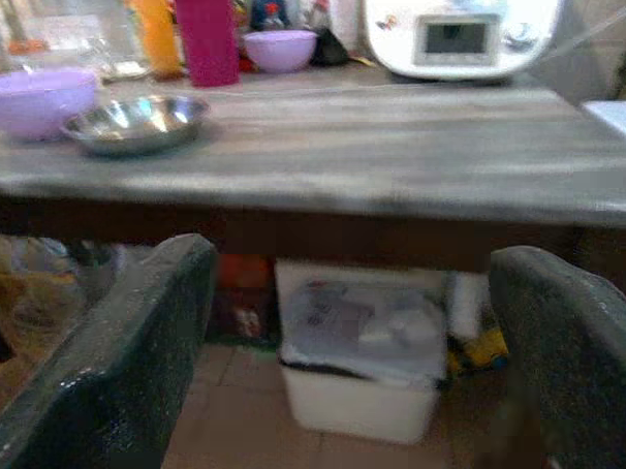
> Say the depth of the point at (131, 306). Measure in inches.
About 2.6 in
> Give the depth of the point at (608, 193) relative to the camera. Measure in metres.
About 0.315 m
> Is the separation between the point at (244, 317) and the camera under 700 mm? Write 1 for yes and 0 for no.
0
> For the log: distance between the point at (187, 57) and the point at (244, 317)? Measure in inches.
About 25.8 in
